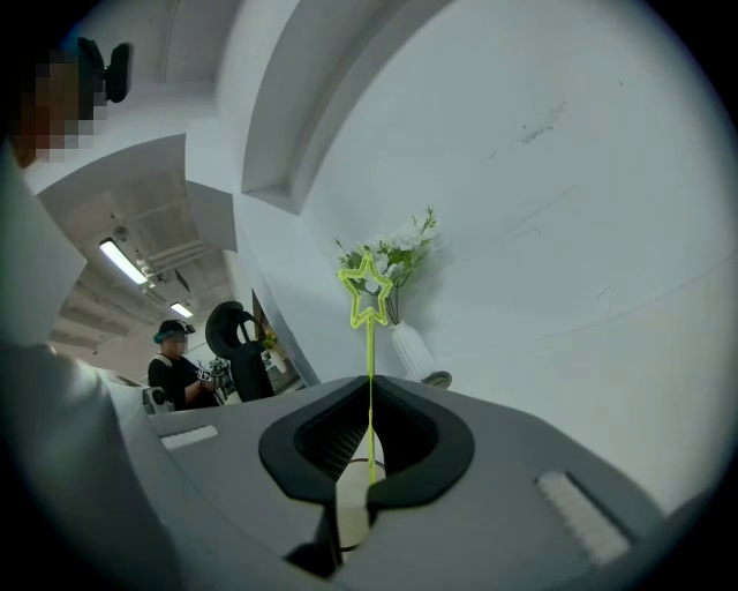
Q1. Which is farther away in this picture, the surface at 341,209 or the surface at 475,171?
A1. The surface at 341,209

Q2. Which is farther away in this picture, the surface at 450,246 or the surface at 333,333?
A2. The surface at 333,333

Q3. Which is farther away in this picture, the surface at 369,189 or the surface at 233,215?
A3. The surface at 233,215

